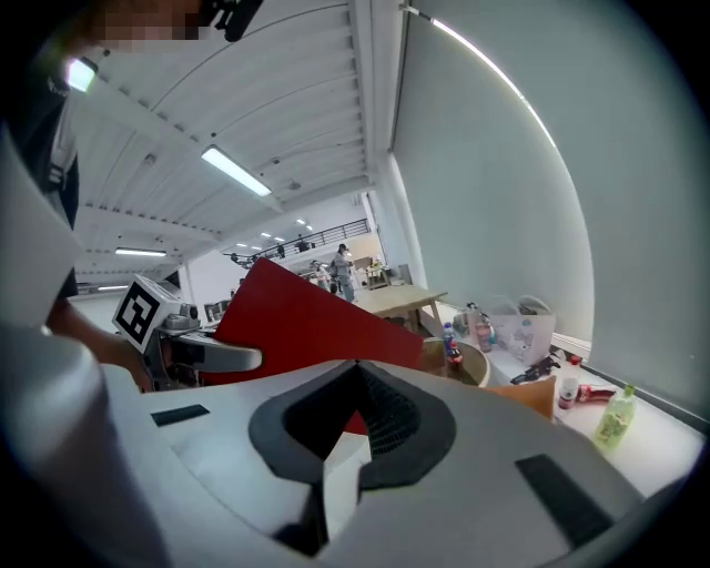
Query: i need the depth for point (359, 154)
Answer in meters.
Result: Around 2.40 meters
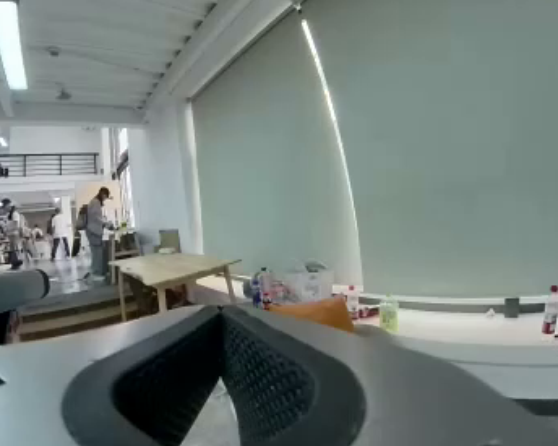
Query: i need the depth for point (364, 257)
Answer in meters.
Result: Around 1.52 meters
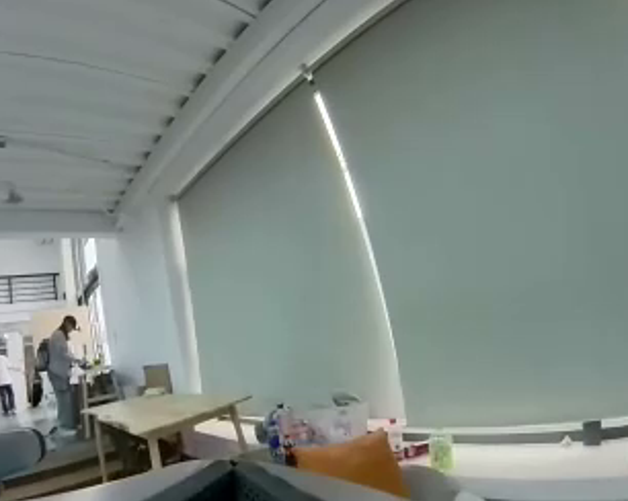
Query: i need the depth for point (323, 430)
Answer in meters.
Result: Around 1.57 meters
